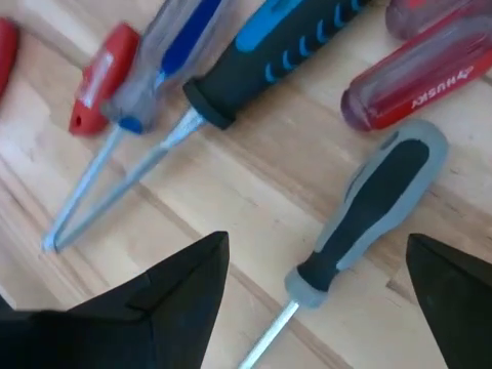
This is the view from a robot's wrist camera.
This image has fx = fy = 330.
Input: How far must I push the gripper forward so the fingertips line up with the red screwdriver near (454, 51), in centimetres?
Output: Projected onto the approach axis, the distance from the fingertips to the red screwdriver near (454, 51) comes to 5.0 cm.
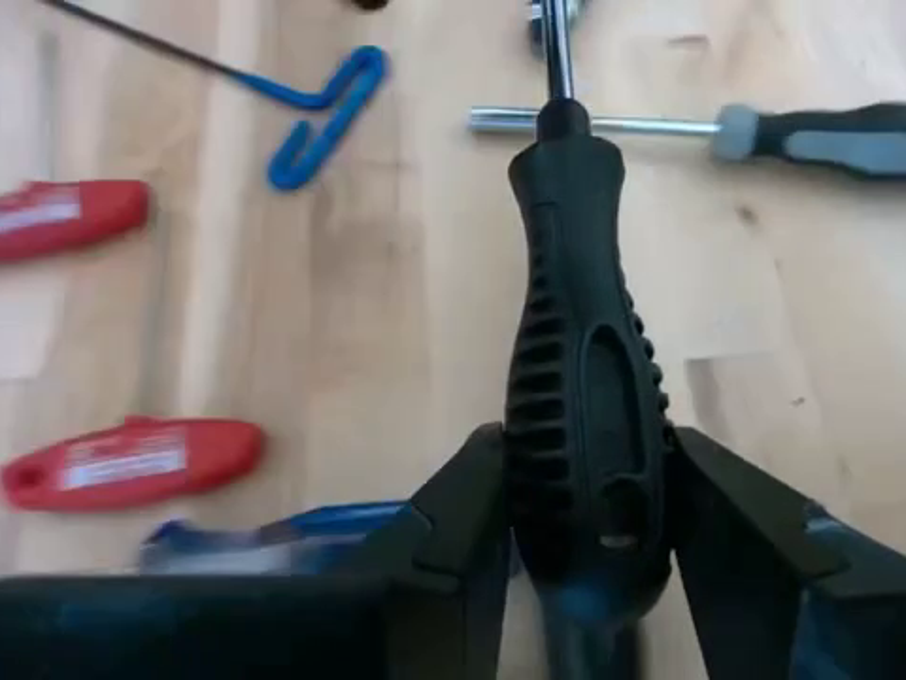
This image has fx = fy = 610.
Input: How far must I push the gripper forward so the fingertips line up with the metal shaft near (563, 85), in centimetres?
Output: Projected onto the approach axis, the distance from the fingertips to the metal shaft near (563, 85) comes to 3.4 cm.
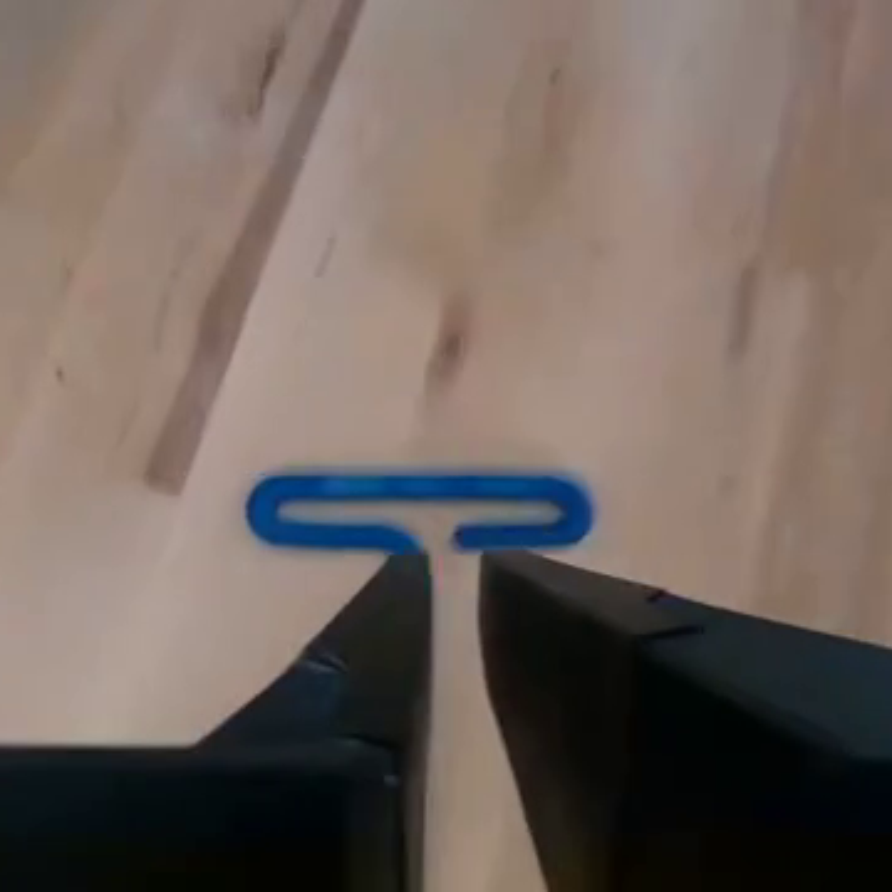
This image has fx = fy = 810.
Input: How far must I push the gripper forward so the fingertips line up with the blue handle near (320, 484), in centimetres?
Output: Projected onto the approach axis, the distance from the fingertips to the blue handle near (320, 484) comes to 7.8 cm.
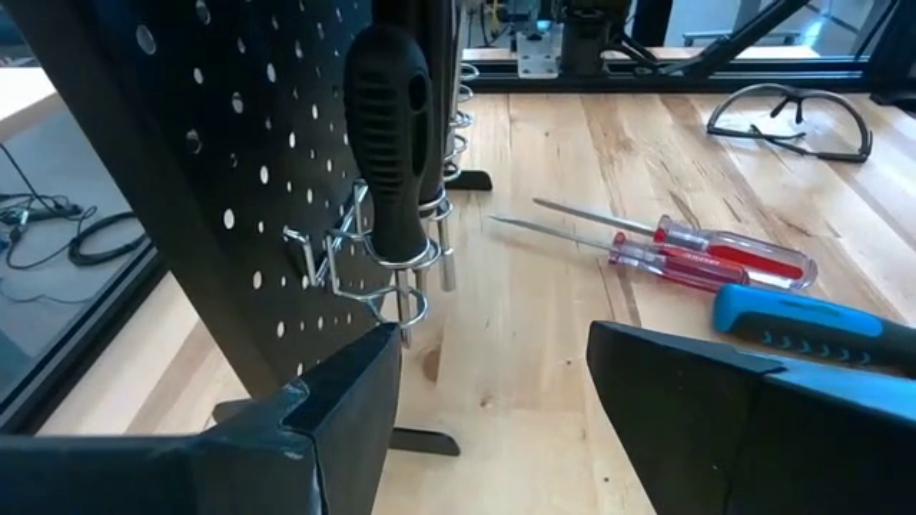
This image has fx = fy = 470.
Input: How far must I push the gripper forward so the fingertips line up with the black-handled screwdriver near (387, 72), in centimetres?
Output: Projected onto the approach axis, the distance from the fingertips to the black-handled screwdriver near (387, 72) comes to 4.6 cm.
